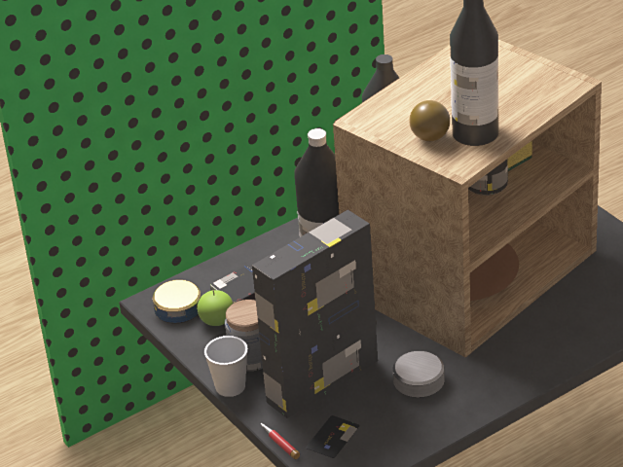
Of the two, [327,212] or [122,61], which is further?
[122,61]

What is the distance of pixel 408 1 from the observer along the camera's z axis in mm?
5362

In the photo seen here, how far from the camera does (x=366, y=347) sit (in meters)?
3.20

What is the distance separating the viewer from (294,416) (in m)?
3.15

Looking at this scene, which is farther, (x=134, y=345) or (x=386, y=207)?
(x=134, y=345)

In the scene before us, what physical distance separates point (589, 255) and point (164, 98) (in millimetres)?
884

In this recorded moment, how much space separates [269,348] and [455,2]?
8.049ft

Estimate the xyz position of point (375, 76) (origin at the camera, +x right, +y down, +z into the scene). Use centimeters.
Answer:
(11.4, -28.1, 342.7)

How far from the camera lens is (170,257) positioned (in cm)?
392.7

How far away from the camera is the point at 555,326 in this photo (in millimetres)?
3282

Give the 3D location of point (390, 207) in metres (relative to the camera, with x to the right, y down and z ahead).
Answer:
(0.131, -0.043, 3.171)

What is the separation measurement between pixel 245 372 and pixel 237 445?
2.735 feet

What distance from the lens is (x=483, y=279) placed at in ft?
11.04

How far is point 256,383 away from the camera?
10.549ft

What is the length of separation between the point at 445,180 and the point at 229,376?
48.7 cm

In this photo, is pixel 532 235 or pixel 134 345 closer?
pixel 532 235

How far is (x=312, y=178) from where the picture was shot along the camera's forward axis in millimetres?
3252

